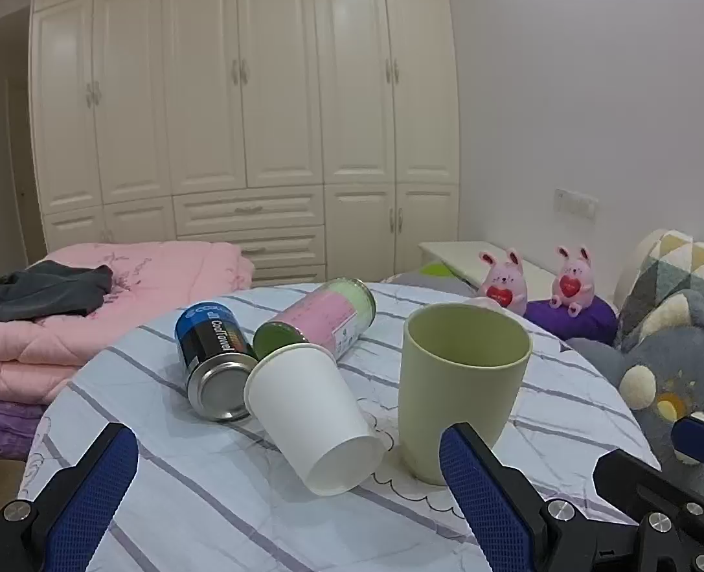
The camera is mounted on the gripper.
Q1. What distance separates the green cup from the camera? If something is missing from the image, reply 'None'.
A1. About 19.8 centimetres from the camera.

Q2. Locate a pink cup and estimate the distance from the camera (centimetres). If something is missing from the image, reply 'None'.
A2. None

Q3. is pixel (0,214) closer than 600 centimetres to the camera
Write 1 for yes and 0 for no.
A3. 1

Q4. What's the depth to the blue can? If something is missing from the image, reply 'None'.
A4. Around 27.5 centimetres.

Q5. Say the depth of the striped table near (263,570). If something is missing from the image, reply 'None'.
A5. I'd say 16.5 centimetres.

